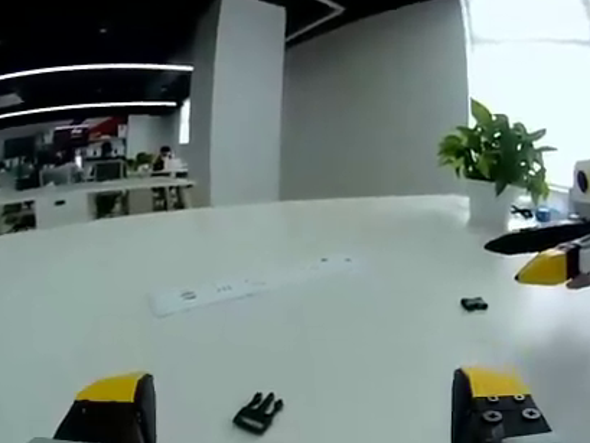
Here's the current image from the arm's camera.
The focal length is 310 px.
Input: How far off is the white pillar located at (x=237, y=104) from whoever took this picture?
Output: Approx. 2276 millimetres.
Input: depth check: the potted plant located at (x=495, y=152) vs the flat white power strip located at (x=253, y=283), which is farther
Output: The potted plant.
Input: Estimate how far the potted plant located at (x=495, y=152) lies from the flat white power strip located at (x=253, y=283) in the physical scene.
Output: Approx. 697 millimetres.
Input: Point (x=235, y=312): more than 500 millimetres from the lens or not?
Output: Nope.
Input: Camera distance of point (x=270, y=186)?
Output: Approx. 2504 millimetres.
